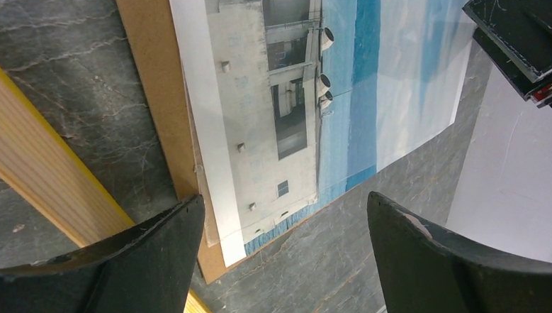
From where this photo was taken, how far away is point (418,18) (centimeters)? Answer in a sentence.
The picture puts point (418,18) at a depth of 21.9 cm.
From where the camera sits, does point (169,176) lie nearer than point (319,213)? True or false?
True.
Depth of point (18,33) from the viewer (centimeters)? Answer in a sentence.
The z-distance from the camera to point (18,33) is 9.5 cm.
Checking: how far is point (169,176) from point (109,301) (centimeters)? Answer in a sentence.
The distance separating point (169,176) and point (109,301) is roughly 7.7 cm.
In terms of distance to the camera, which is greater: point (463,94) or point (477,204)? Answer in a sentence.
Of the pair point (463,94) and point (477,204), the one farther out is point (477,204).
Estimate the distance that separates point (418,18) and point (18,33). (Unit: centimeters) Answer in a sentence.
Point (418,18) and point (18,33) sit about 22.8 cm from each other.
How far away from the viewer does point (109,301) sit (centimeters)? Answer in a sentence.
The range from the camera to point (109,301) is 7.1 cm.
